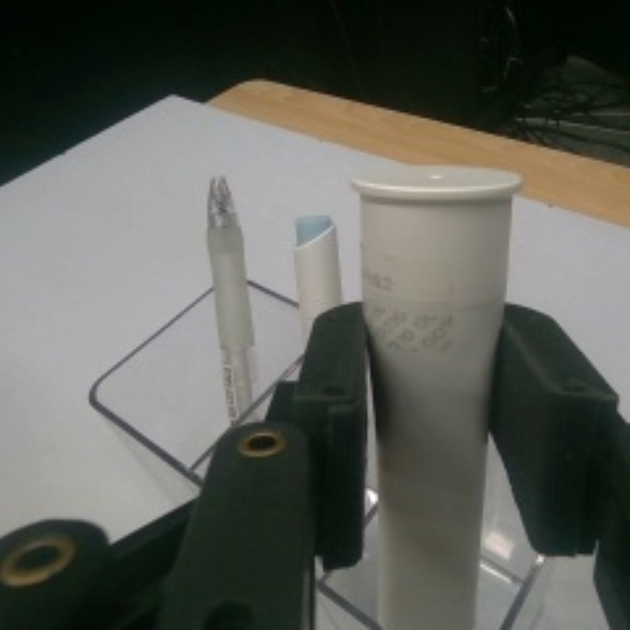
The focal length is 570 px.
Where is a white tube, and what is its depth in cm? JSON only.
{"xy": [318, 242], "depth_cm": 15.6}
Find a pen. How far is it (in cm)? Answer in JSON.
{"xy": [224, 232], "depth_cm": 18.0}
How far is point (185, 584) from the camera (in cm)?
4.8
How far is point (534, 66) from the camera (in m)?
1.868
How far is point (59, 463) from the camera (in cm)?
27.1
